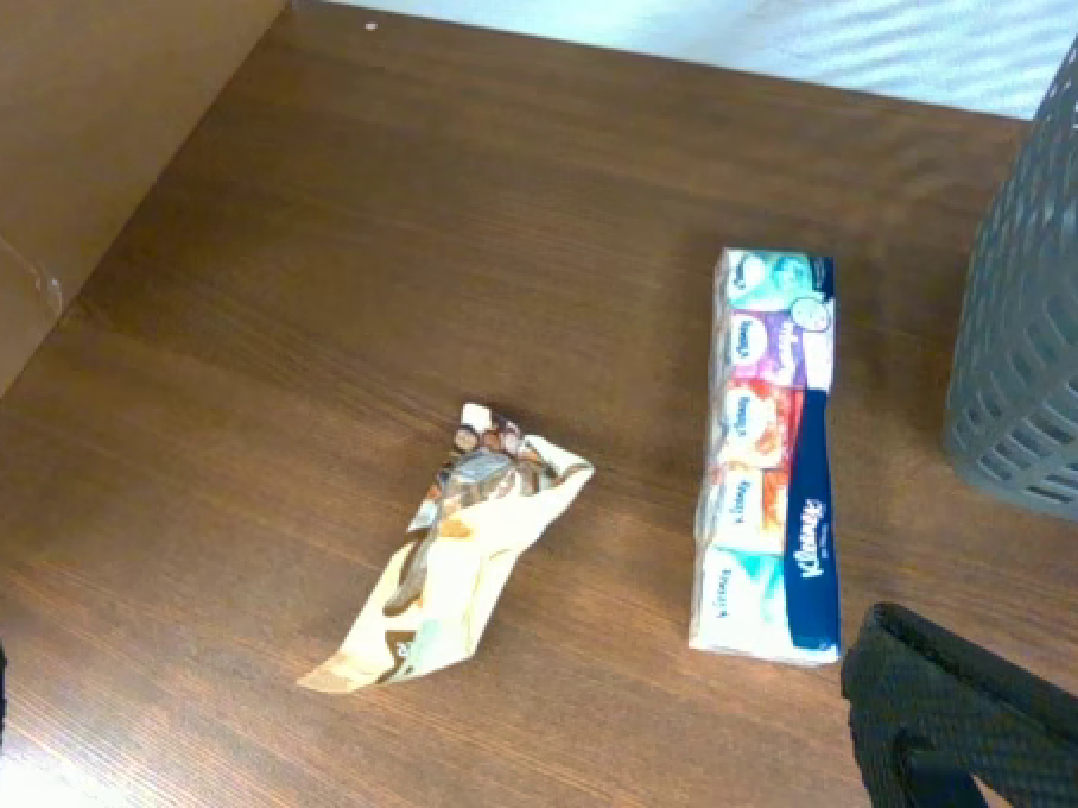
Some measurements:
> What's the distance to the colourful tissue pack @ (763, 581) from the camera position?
43.1 cm
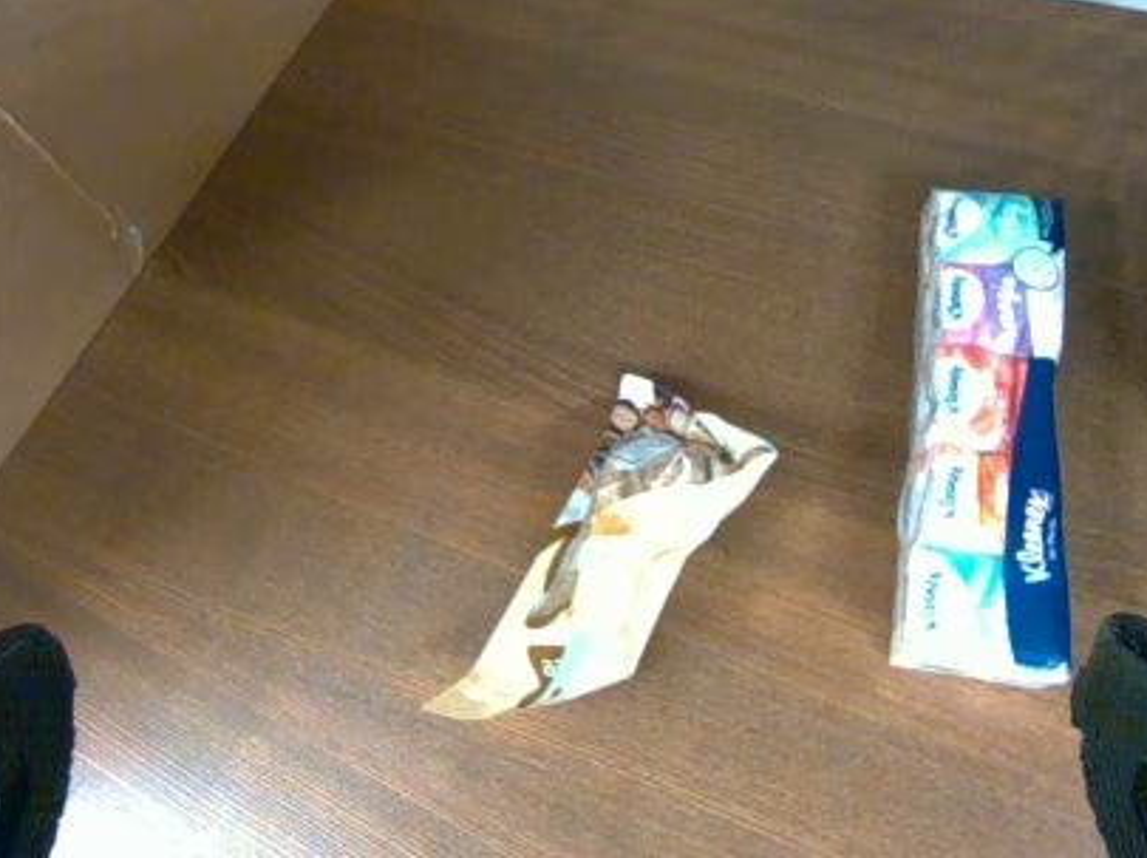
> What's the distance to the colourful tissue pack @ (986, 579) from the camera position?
43.1 cm
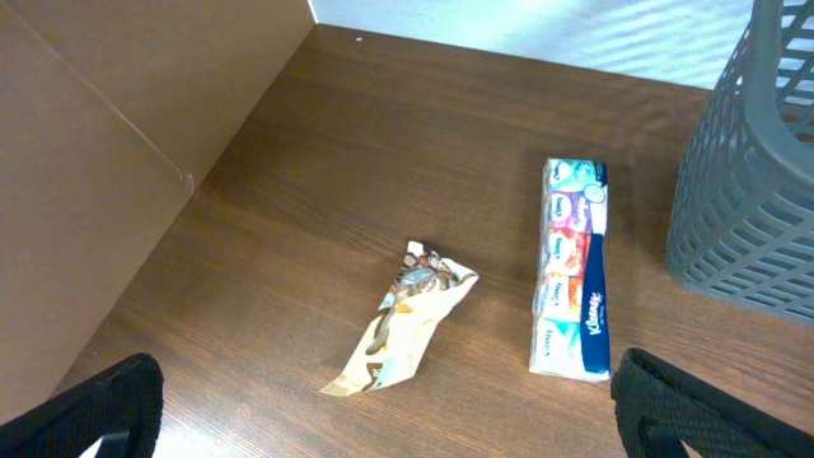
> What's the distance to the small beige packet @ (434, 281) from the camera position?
48.1 cm
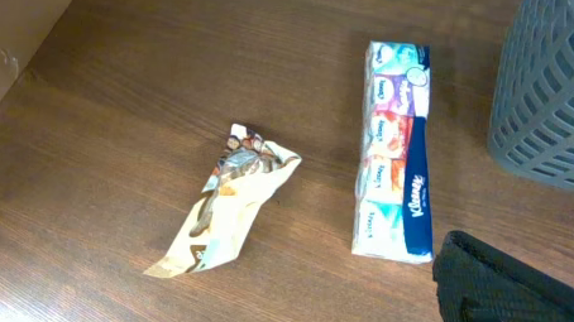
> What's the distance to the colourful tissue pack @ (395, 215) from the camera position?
43.1 cm
